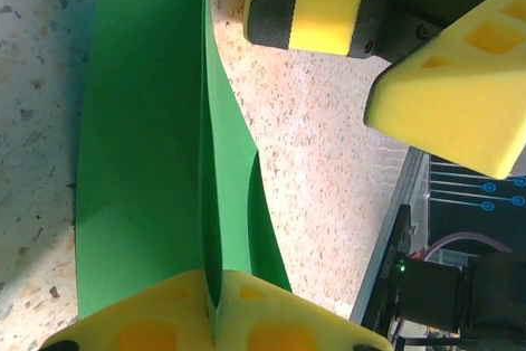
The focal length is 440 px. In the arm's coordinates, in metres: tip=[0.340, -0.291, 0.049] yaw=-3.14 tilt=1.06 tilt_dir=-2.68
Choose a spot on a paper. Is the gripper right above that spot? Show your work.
Paper: pixel (144, 149)
Going straight down, the gripper lands at: (99, 262)
Gap right in the picture ≈ 0.012 m
Gap up in the picture ≈ 0.029 m
Picture right, in the arm's axes = (cos(yaw), sin(yaw)) = (cos(-3.14), sin(-3.14)) = (-1.000, -0.002)
Picture up, in the arm's axes = (-sin(yaw), cos(yaw)) = (0.002, -1.000)
Move = gap right × picture right + gap up × picture up = 0.012 × (-1.000, -0.002) + 0.029 × (0.002, -1.000) = (-0.012, -0.029) m
New position = tip + move = (0.340, -0.291) + (-0.012, -0.029) = (0.328, -0.320) m
Distance to move = √((-0.012)² + (-0.029)²) = 0.031 m
Lined up (within 0.02 m)? 0.031 ≥ 0.02, so no
